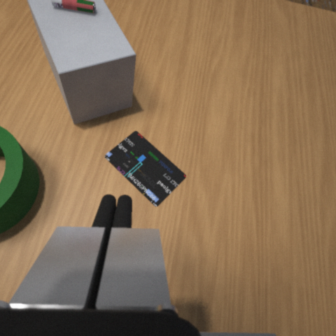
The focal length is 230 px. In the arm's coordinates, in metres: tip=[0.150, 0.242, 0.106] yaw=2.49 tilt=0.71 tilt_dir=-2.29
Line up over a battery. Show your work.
Battery: at (75, 5)
Spot straight below the gripper: (117, 237)
Gap right in the picture ≈ -0.057 m
Gap up in the picture ≈ 0.220 m
Picture right, in the arm's axes = (cos(yaw), sin(yaw)) = (cos(2.49), sin(2.49)) = (-0.795, 0.606)
Picture up, in the arm's axes = (-sin(yaw), cos(yaw)) = (-0.606, -0.795)
Move = gap right × picture right + gap up × picture up = -0.057 × (-0.795, 0.606) + 0.220 × (-0.606, -0.795) = (-0.088, -0.209) m
Target = tip + move = (0.150, 0.242) + (-0.088, -0.209) = (0.062, 0.033) m
Distance to move = √((-0.088)² + (-0.209)²) = 0.227 m
Lined up to begin with (within 0.02 m)? 0.227 ≥ 0.02, so no
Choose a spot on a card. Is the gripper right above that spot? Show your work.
Card: at (145, 168)
Spot straight below the gripper: (117, 237)
Gap right in the picture ≈ 0.028 m
Gap up in the picture ≈ 0.079 m
Picture right, in the arm's axes = (cos(yaw), sin(yaw)) = (cos(2.49), sin(2.49)) = (-0.795, 0.606)
Picture up, in the arm's axes = (-sin(yaw), cos(yaw)) = (-0.606, -0.795)
Move = gap right × picture right + gap up × picture up = 0.028 × (-0.795, 0.606) + 0.079 × (-0.606, -0.795) = (-0.070, -0.046) m
Target = tip + move = (0.150, 0.242) + (-0.070, -0.046) = (0.080, 0.196) m
Distance to move = √((-0.070)² + (-0.046)²) = 0.084 m
Lined up (within 0.02 m)? 0.084 ≥ 0.02, so no
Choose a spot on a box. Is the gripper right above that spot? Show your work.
Box: at (87, 58)
Spot straight below the gripper: (117, 237)
Gap right in the picture ≈ -0.039 m
Gap up in the picture ≈ 0.155 m
Picture right, in the arm's axes = (cos(yaw), sin(yaw)) = (cos(2.49), sin(2.49)) = (-0.795, 0.606)
Picture up, in the arm's axes = (-sin(yaw), cos(yaw)) = (-0.606, -0.795)
Move = gap right × picture right + gap up × picture up = -0.039 × (-0.795, 0.606) + 0.155 × (-0.606, -0.795) = (-0.063, -0.147) m
Target = tip + move = (0.150, 0.242) + (-0.063, -0.147) = (0.087, 0.095) m
Distance to move = √((-0.063)² + (-0.147)²) = 0.160 m
Lined up (within 0.02 m)? 0.160 ≥ 0.02, so no
